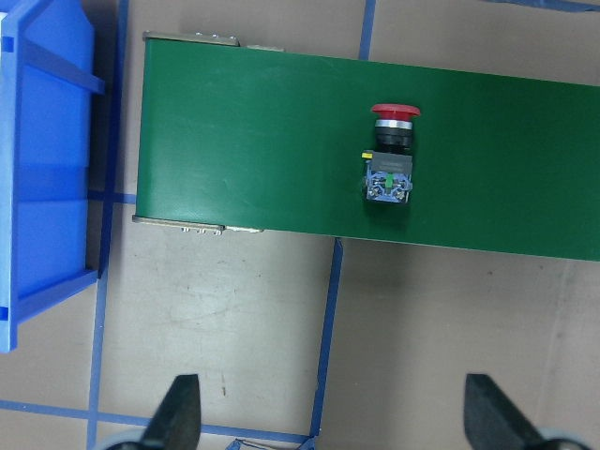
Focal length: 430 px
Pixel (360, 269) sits 45.2 cm from the camera.
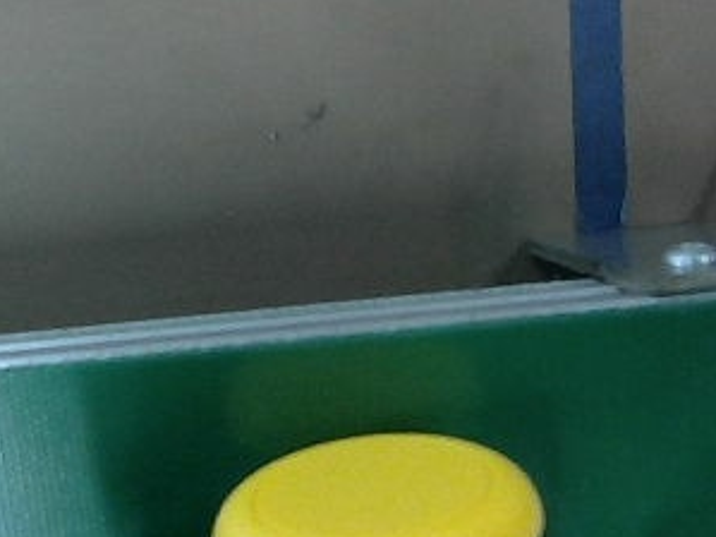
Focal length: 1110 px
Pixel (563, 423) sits 15.8 cm from the camera.
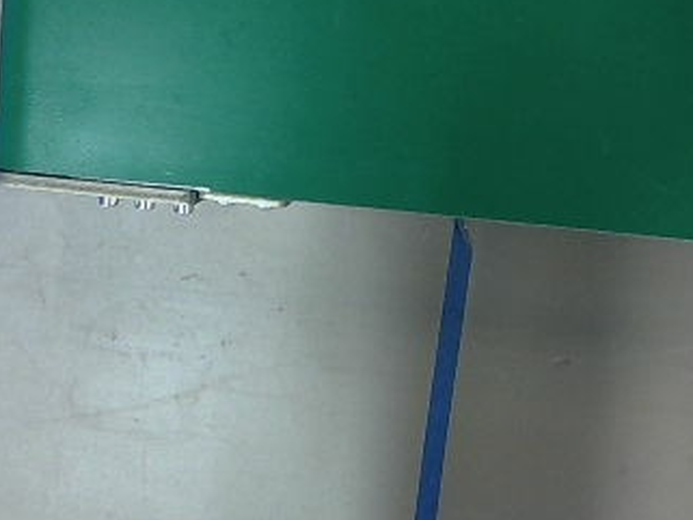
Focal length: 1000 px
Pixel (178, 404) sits 46.2 cm from the camera.
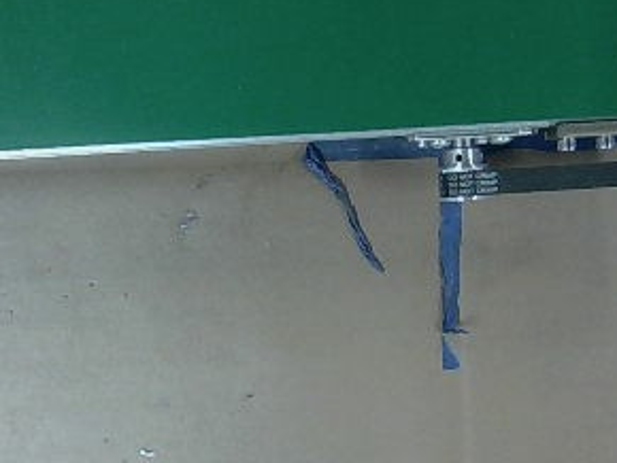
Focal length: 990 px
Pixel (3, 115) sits 38.0 cm from the camera.
